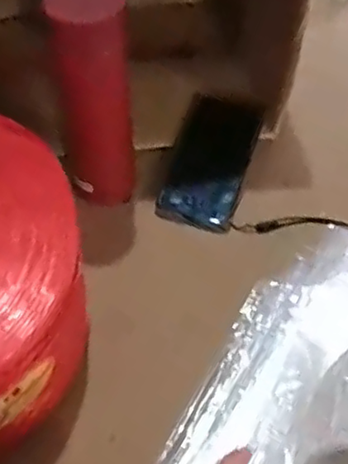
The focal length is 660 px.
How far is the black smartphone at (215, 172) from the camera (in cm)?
68.4
